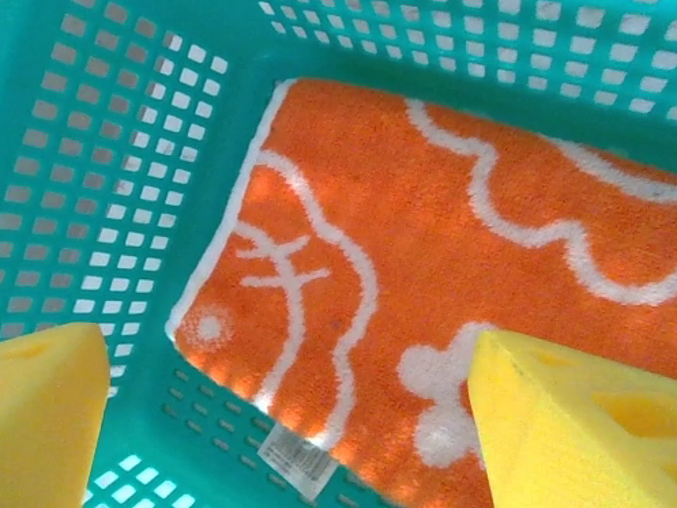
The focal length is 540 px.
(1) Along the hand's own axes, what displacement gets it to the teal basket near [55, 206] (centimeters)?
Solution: 8.9 cm left, then 3.1 cm down, then 10.1 cm forward
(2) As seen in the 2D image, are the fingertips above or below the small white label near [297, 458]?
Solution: above
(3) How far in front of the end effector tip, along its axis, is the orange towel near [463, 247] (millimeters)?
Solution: 83 mm
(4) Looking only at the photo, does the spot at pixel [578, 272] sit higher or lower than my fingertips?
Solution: higher
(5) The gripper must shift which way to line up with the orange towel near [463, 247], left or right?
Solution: right
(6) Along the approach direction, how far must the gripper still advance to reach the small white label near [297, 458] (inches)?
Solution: 2.3 in
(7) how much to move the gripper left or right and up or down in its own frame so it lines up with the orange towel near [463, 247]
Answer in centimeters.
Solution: 5.9 cm right, then 3.5 cm down
